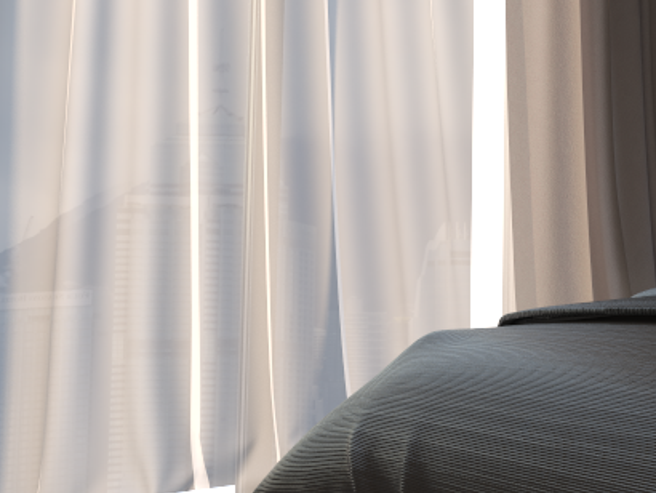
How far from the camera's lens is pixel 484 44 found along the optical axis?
3893 mm

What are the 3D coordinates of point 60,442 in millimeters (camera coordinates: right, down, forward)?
(-562, 417, 3360)

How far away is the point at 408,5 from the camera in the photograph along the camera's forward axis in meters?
3.77

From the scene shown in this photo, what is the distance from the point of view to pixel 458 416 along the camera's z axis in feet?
5.40

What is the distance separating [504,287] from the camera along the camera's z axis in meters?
3.96

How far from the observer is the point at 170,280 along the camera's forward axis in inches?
134

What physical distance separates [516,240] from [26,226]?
1.34 m

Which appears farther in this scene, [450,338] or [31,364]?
[31,364]

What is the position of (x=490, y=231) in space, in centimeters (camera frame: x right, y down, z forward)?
(44, -4, 393)

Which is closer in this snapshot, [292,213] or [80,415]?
[80,415]

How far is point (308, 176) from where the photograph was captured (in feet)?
11.8

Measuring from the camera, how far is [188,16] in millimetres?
3383

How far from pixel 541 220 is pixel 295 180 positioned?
0.77 meters

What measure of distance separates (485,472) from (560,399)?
112 millimetres

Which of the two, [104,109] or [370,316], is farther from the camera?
[370,316]

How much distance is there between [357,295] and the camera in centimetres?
374

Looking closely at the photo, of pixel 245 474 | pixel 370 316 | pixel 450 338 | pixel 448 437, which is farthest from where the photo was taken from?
pixel 370 316

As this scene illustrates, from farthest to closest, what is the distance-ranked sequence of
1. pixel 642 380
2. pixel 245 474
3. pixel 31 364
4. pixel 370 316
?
pixel 370 316 → pixel 245 474 → pixel 31 364 → pixel 642 380

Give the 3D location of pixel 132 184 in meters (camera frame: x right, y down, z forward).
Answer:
(-0.43, -0.14, 3.37)

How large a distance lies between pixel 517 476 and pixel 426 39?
2.44 m

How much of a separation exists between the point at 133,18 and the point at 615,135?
4.85ft

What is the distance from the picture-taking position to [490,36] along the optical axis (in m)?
3.92

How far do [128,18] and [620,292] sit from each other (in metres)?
1.54
